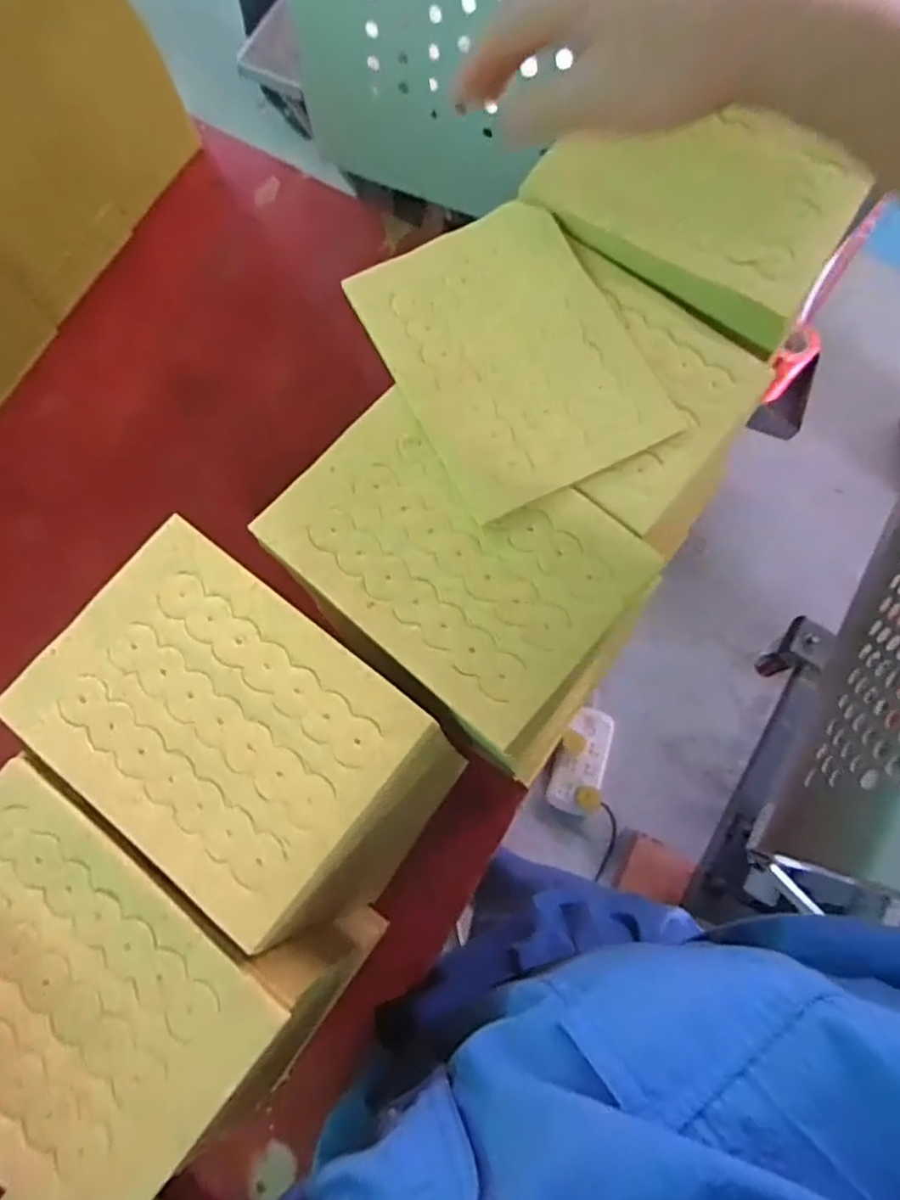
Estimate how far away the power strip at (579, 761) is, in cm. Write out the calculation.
Edges: (593, 707), (568, 814)
Actual size ~ 22.3 cm
Apparent size = sqrt((593 - 568)**2 + (814 - 707)**2) = 110 px
Focal length ~ 660 px
Distance from the camera = focal length * actual size / apparent size = 660 * 22.3 / 110 = 133.8 cm
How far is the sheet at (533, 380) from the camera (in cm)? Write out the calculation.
Edges: (445, 236), (586, 480)
Actual size ~ 14.5 cm
Apparent size = sqrt((586 - 445)**2 + (480 - 236)**2) = 282 px
Distance from the camera = focal length * actual size / apparent size = 660 * 14.5 / 282 = 33.9 cm
